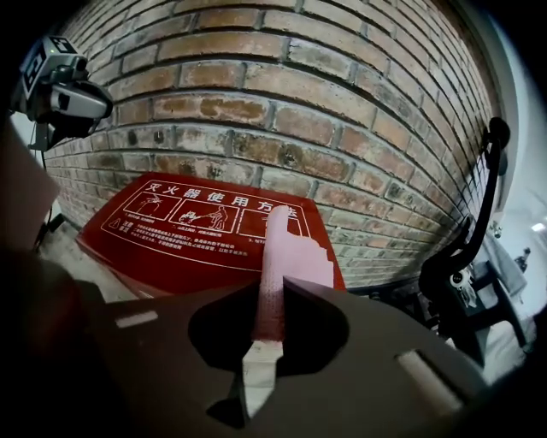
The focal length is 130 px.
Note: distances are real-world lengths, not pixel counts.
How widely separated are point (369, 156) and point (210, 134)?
315 mm

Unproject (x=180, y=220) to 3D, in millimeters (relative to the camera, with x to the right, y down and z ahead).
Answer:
(-115, 6, 140)

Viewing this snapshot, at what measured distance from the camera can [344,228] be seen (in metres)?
0.330

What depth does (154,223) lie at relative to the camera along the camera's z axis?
12.5cm

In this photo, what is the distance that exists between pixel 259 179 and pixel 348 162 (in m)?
0.183

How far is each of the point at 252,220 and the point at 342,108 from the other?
9.61 inches

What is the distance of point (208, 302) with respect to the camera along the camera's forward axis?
54 millimetres

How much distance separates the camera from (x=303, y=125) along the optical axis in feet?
0.633

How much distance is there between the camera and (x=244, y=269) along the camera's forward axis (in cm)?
11.6

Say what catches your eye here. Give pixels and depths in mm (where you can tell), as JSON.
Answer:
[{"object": "red box", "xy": [171, 247], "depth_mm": 112}, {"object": "pink cloth", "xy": [277, 257]}, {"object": "brick wall", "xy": [282, 103], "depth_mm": 172}]

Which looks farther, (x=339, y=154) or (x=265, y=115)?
(x=339, y=154)

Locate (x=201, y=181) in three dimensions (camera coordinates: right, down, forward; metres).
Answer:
(-0.129, -0.060, 0.210)

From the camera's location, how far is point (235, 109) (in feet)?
0.576

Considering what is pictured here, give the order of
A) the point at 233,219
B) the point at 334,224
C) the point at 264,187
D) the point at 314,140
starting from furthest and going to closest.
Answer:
the point at 334,224
the point at 264,187
the point at 314,140
the point at 233,219

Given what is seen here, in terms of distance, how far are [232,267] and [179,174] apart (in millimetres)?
246

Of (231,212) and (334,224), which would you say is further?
(334,224)

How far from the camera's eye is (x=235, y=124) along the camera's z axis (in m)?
0.191

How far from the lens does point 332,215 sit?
0.303 meters
